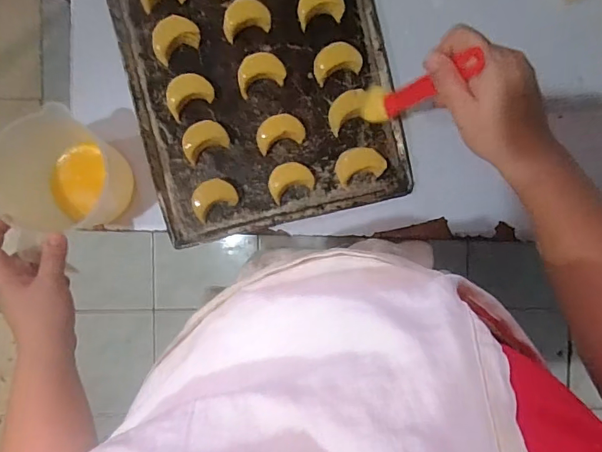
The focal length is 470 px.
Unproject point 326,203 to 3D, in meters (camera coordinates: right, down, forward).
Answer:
(0.035, -0.030, 0.625)

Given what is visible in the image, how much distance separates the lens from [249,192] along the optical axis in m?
0.629

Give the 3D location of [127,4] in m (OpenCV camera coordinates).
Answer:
(-0.226, -0.289, 0.620)

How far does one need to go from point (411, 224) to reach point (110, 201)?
397 millimetres

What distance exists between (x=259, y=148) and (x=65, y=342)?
32.3 cm

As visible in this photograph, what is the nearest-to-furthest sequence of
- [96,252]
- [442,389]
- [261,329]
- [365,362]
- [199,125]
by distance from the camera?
[442,389] < [365,362] < [261,329] < [199,125] < [96,252]

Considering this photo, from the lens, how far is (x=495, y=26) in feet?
2.081

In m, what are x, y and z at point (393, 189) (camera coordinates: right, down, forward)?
(0.126, -0.050, 0.628)

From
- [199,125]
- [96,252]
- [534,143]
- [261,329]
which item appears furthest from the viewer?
[96,252]

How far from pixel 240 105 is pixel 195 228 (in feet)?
0.573

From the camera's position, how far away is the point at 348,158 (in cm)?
60.6

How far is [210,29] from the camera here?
2.037 ft

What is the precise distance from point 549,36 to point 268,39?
38.7 centimetres

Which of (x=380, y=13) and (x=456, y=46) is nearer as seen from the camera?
(x=456, y=46)

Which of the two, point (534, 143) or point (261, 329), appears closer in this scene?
point (261, 329)

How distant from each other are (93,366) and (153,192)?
88.1 cm

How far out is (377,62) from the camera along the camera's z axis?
0.627m

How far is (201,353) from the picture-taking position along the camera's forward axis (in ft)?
0.997

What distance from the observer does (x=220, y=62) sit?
624 millimetres

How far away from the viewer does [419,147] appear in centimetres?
63.0

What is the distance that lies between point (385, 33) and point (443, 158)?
18.8cm

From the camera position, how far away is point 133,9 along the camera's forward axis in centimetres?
62.2

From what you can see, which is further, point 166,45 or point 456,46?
point 166,45
